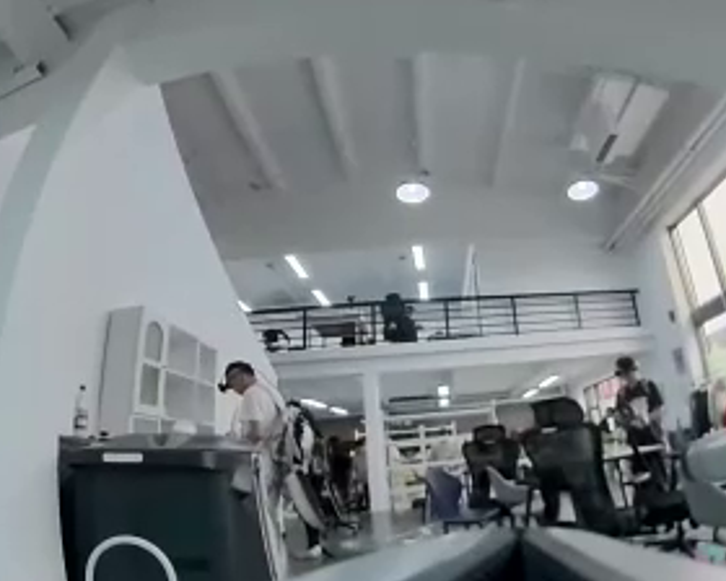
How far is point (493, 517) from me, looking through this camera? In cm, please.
It's about 269 centimeters away.
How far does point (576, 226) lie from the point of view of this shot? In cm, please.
It's 659 centimeters away.
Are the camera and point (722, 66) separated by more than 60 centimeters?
yes
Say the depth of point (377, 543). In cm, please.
I'd estimate 379 centimeters.
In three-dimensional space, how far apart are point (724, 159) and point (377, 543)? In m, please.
It's about 6.59 meters.
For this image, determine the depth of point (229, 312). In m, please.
Somewhere near 4.02 meters.
